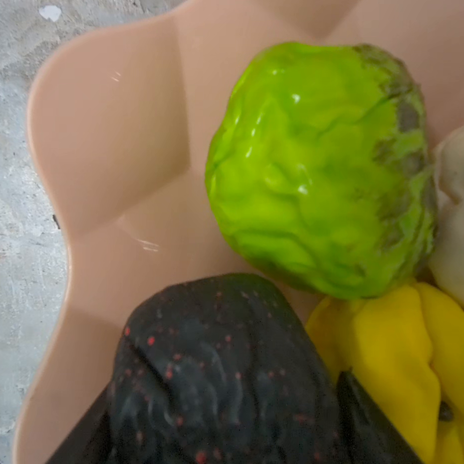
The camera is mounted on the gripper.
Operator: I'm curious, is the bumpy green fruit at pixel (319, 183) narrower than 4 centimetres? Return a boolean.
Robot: false
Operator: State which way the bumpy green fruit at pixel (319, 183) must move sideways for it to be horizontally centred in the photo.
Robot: left
